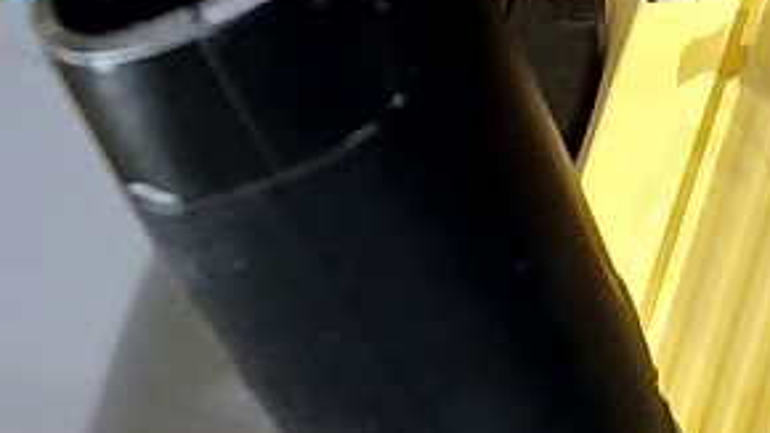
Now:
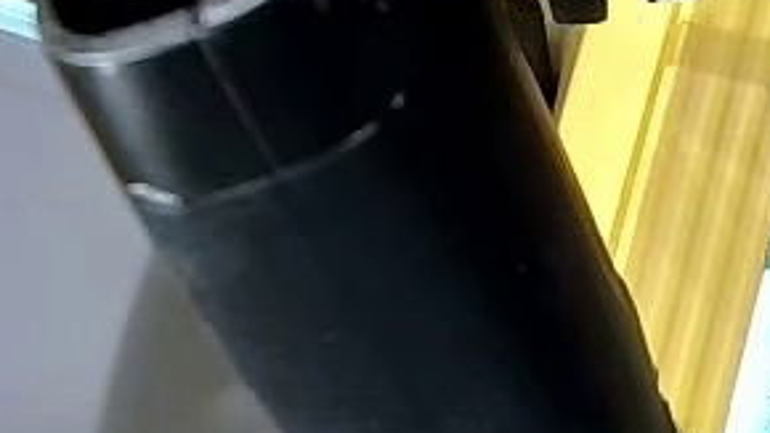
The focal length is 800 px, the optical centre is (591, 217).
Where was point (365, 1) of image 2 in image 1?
on the gripper
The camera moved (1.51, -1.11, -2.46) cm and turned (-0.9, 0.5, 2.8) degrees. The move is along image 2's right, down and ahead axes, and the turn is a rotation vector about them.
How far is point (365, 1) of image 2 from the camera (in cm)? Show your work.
In image 1: it moves with the camera, so can't triangulate
Estimated depth ≈ 5.2 cm
